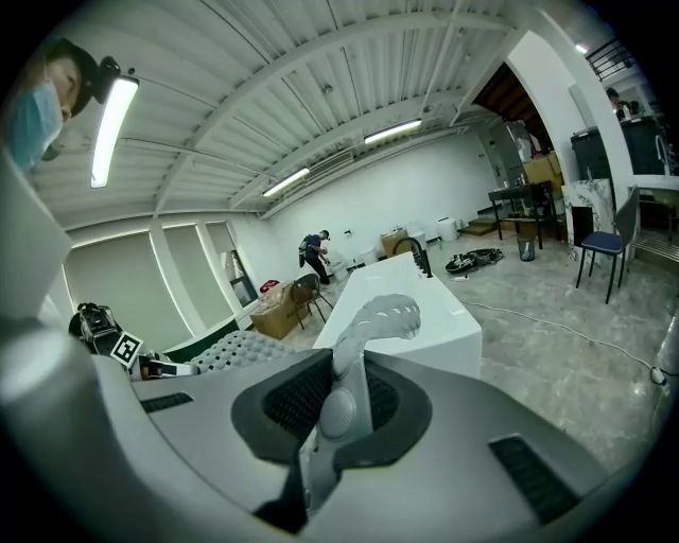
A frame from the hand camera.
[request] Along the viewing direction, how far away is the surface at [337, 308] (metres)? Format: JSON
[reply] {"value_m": 1.162}
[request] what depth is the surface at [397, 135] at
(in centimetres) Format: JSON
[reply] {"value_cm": 312.6}
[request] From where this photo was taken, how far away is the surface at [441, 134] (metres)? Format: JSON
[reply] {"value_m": 2.824}
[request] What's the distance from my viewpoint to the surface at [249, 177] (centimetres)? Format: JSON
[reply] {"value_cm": 282.7}
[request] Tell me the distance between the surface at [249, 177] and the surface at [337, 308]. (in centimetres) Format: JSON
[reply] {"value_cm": 328.5}
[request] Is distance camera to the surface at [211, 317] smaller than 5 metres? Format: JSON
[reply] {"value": true}
